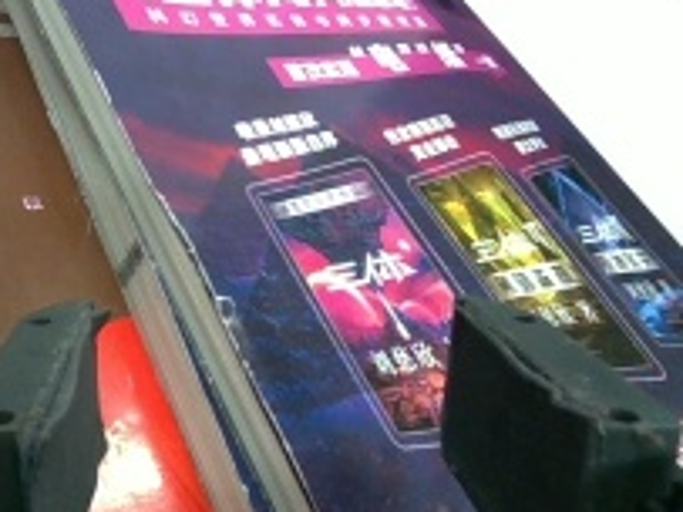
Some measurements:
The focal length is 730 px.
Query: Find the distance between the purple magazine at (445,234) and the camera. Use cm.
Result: 16.4 cm.
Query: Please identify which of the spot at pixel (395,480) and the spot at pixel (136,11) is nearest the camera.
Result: The spot at pixel (395,480).
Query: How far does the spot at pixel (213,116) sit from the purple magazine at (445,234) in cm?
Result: 5.6 cm.
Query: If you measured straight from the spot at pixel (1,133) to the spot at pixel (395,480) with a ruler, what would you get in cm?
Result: 9.5 cm.
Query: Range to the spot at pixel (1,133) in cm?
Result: 13.3 cm.
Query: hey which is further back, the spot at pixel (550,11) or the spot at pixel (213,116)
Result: The spot at pixel (550,11).
